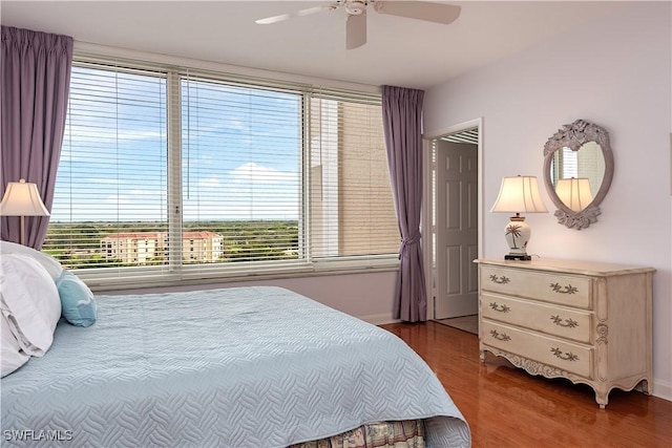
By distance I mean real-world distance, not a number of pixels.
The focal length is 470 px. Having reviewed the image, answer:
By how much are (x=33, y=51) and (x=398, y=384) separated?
348cm

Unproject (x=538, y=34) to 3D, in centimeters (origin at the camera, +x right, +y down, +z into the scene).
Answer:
(155, -146, 363)

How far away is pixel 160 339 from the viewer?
1948 millimetres

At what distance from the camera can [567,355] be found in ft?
9.92

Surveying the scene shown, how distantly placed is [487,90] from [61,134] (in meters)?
3.58

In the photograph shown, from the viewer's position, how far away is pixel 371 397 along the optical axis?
1.80 meters

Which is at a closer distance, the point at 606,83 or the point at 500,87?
the point at 606,83

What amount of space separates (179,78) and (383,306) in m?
3.01

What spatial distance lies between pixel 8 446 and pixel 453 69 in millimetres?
4292

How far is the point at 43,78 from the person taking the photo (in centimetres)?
348

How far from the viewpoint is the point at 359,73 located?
4598 millimetres

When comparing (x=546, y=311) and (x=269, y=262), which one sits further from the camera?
(x=269, y=262)

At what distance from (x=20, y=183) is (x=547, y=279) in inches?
138

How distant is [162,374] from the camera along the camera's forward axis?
1544 millimetres

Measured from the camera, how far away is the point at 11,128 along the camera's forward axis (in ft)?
11.1

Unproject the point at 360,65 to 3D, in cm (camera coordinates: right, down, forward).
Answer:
(23, -145, 434)

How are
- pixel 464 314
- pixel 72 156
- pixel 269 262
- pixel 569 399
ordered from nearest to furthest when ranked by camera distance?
1. pixel 569 399
2. pixel 72 156
3. pixel 269 262
4. pixel 464 314

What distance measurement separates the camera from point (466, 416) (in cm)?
271

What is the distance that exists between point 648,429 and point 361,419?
1.79 m

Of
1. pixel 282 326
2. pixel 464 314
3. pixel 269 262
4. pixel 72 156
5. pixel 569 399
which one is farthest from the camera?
pixel 464 314

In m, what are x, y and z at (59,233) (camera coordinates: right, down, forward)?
(-2.14, 0.07, 3.67)

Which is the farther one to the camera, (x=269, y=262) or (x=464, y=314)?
(x=464, y=314)

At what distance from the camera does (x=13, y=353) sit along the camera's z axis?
60.4 inches
